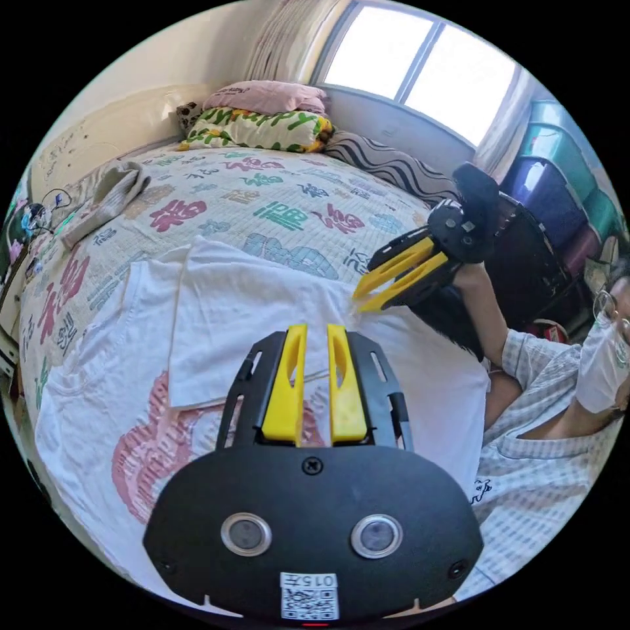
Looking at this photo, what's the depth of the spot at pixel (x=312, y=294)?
11 inches, roughly.

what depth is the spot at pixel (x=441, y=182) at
Depth: 32 inches.

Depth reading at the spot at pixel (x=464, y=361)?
Roughly 11 inches.

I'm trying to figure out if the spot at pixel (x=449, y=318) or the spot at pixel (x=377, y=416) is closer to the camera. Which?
That's the spot at pixel (x=377, y=416).

